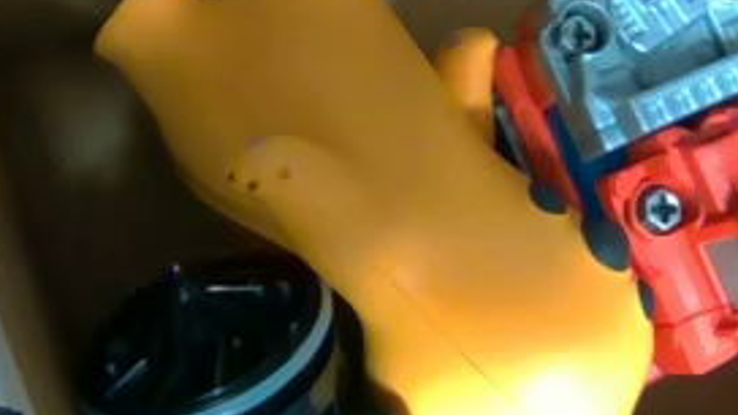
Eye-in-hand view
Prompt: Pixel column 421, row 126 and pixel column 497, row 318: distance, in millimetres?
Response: ~41 mm

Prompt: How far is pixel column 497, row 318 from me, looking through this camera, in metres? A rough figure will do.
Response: ~0.17 m

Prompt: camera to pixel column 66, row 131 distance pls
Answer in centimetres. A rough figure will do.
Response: ~23 cm

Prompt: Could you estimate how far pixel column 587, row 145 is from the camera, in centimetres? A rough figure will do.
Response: ~19 cm

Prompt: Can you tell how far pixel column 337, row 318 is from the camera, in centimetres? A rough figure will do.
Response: ~18 cm

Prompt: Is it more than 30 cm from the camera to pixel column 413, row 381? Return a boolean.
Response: false

